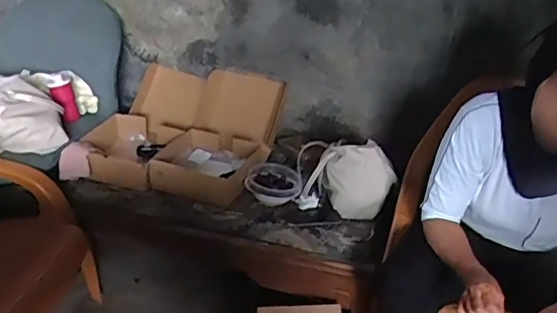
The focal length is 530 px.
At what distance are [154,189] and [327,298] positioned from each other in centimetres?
59.5

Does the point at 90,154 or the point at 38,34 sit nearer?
the point at 90,154

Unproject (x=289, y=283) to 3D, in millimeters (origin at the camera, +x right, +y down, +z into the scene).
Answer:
(30, 361, 1512)

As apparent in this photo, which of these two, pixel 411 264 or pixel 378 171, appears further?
pixel 378 171

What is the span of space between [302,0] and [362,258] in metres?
0.838

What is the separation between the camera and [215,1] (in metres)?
1.790

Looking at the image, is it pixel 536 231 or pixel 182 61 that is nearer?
pixel 536 231

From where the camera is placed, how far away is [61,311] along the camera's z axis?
156.0 cm

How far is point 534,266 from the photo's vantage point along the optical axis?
1358 millimetres

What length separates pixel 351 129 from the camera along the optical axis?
6.302 ft

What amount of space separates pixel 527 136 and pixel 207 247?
0.900 m

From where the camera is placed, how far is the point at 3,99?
4.760ft

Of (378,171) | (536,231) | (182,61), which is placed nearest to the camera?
(536,231)

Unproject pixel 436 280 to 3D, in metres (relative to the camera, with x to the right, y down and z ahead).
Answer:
(0.372, 0.292, 1.257)

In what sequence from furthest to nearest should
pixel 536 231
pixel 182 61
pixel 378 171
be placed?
pixel 182 61 → pixel 378 171 → pixel 536 231

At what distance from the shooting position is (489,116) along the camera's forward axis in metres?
1.212

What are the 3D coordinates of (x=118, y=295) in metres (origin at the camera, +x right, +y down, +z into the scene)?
(-0.492, 0.428, 1.640)

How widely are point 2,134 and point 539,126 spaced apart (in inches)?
53.95

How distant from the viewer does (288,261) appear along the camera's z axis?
57.73 inches

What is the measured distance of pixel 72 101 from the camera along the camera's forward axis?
1723 millimetres

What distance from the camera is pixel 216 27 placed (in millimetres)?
1839

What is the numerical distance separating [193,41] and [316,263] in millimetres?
929

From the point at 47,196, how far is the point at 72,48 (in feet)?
2.250
